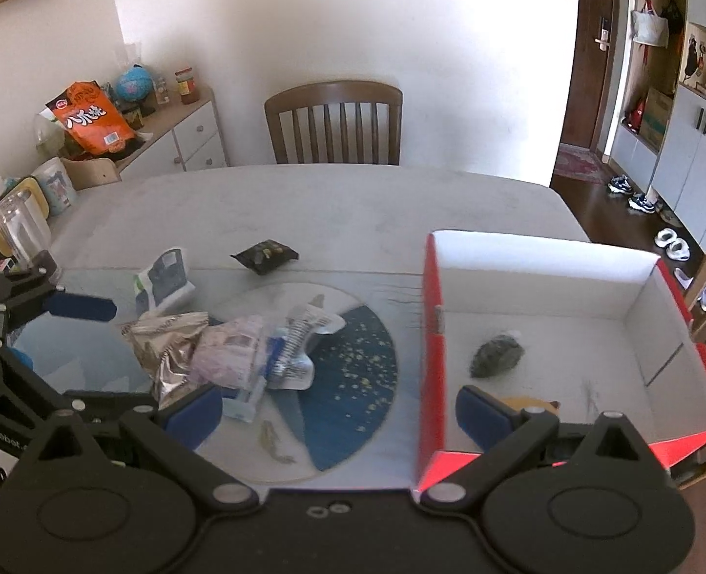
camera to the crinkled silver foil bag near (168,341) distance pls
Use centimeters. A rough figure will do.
About 29 cm.

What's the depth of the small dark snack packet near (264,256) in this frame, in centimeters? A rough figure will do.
41 cm from the camera.

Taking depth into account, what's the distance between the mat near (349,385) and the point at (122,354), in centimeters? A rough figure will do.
roughly 28 cm

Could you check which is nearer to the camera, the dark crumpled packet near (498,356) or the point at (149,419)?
That's the point at (149,419).

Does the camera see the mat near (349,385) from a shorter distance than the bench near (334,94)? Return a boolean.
True

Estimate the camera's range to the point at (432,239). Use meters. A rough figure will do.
The depth is 0.30 m.

